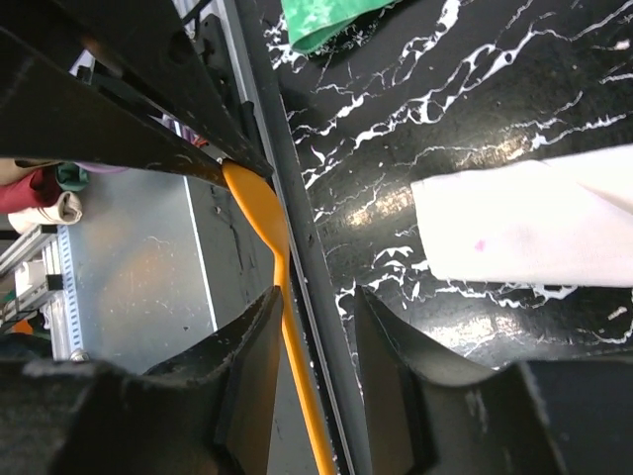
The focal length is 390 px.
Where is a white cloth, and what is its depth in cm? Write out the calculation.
Pixel: (550, 222)
Edge pixels: (522, 162), (522, 281)
Span in the image = 281 - 162 = 119 px
Physical span ≈ 7.6 cm
Depth = focal length · physical span / span in the image = 390 · 7.6 / 119 = 24.9 cm
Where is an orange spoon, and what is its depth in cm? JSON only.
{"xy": [258, 202], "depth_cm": 14.2}
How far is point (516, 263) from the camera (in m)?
0.247
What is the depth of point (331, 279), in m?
0.360
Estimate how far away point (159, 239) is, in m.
0.515
